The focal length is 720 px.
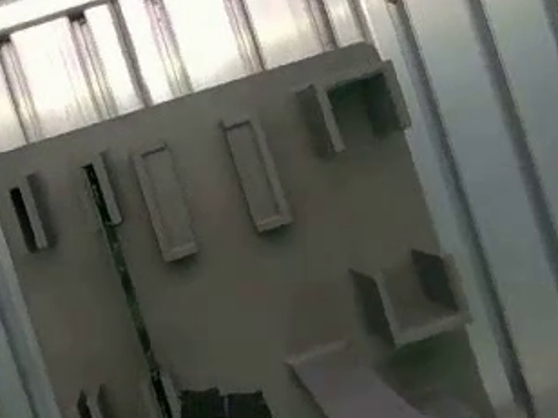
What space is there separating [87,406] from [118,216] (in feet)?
0.298

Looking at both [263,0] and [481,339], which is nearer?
[263,0]

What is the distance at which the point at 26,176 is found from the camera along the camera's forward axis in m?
0.324

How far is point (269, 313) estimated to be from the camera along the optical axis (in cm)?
36.6

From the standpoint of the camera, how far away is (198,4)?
1.178 ft

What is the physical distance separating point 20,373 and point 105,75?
159mm

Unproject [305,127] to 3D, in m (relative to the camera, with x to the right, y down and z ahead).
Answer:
(0.013, -0.041, 0.363)

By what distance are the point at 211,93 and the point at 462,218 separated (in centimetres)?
14.8

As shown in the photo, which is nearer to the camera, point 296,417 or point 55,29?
point 55,29

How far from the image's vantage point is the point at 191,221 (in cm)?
35.4

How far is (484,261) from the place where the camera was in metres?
0.394

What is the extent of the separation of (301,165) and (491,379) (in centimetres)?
15.0

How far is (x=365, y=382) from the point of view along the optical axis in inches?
12.06

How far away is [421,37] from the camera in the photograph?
379 mm

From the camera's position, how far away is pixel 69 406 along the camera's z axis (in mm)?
341

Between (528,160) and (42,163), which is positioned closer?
(42,163)

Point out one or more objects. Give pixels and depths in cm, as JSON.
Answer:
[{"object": "tray", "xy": [270, 303], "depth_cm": 36.6}]

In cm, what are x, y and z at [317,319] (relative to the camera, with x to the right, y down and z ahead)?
(1.8, 5.5, 37.1)
